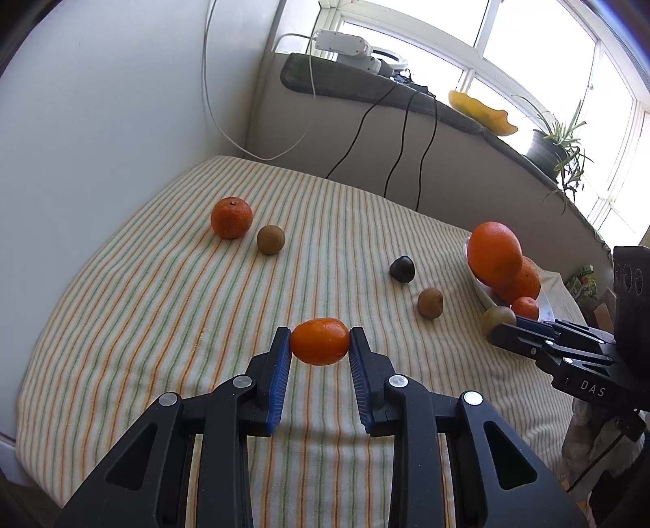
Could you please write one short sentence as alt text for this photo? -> A black robotic gripper reaches over a striped cloth scattered with fruit, beside a bright window.
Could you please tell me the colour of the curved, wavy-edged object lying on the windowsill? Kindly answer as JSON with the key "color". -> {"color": "yellow"}
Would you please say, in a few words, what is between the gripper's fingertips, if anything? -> A shiny, round orange-red fruit
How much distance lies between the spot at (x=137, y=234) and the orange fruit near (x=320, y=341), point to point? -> 200 mm
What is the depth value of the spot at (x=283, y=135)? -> 451 mm
